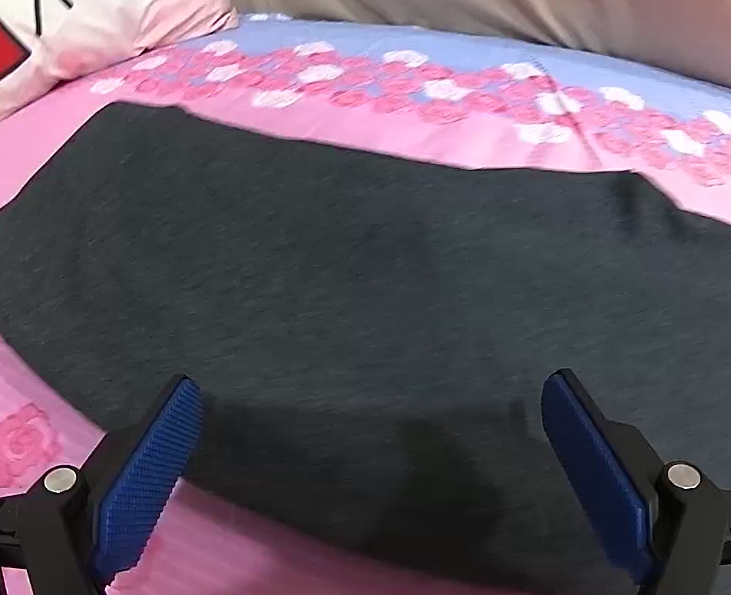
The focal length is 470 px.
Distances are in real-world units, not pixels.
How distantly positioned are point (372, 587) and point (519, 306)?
0.116m

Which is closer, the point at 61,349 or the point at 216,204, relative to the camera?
the point at 61,349

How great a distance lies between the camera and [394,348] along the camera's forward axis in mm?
167

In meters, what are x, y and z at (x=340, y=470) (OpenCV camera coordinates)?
(-0.008, 0.053, 0.140)

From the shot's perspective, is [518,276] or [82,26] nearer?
[518,276]

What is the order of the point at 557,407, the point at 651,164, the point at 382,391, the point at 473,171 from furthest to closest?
the point at 651,164, the point at 473,171, the point at 382,391, the point at 557,407

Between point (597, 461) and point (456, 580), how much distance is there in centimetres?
6.9

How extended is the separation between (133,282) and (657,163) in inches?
12.60

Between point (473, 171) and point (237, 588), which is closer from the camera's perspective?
point (237, 588)

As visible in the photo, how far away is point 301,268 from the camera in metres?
0.185

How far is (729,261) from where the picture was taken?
189 mm

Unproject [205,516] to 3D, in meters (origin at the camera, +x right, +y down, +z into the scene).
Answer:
(-0.052, 0.073, 0.139)

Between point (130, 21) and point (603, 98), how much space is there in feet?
1.558

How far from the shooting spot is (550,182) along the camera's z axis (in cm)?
22.6

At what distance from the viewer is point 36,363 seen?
0.153m

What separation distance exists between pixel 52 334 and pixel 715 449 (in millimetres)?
259

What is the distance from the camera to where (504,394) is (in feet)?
0.513

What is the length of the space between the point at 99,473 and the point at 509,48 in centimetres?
46.6

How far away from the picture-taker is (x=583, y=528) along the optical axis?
0.125 metres

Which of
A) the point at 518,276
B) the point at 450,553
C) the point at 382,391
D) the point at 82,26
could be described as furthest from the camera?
the point at 82,26

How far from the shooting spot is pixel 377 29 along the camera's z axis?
446 mm

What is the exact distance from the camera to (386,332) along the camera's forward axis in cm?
17.2

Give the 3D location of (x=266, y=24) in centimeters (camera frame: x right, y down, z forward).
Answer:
(-11.7, -31.0, 47.4)
